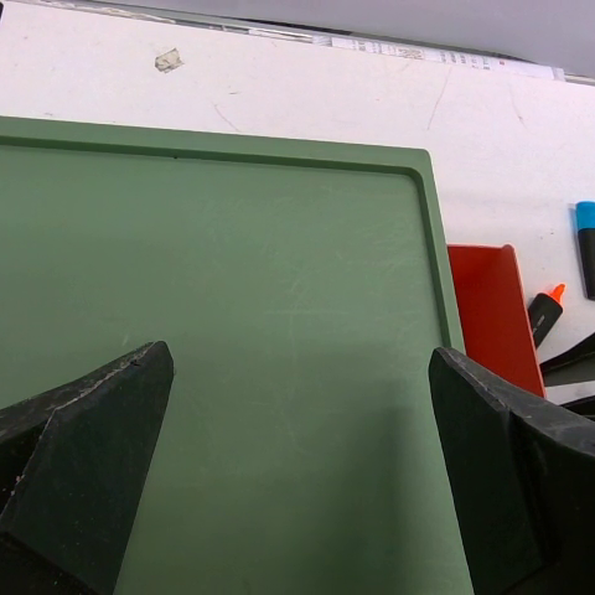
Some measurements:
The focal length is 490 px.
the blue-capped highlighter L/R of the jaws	right
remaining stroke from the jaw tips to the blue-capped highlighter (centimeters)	26.2
